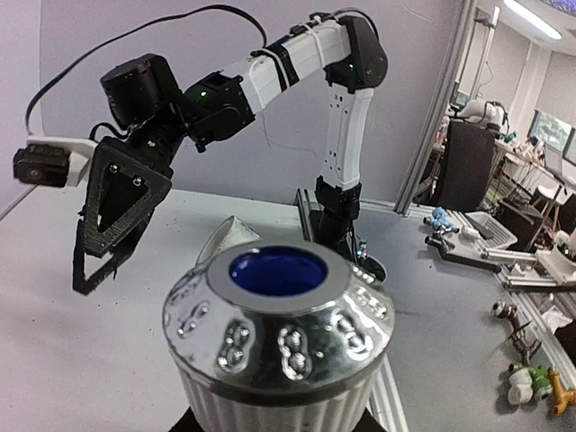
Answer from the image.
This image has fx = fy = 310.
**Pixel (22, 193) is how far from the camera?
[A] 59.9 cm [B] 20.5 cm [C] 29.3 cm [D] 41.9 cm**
A

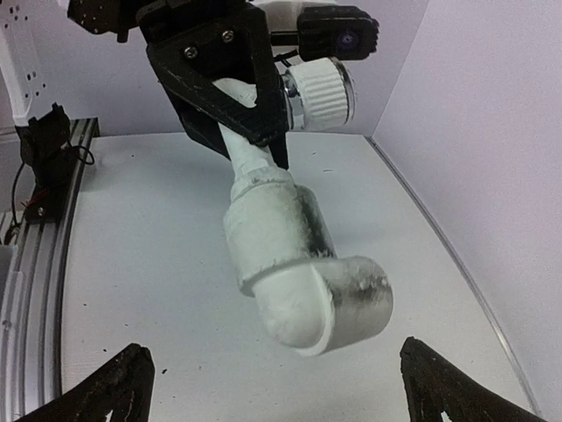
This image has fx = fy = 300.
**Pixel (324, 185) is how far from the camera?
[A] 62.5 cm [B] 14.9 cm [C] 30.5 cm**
A

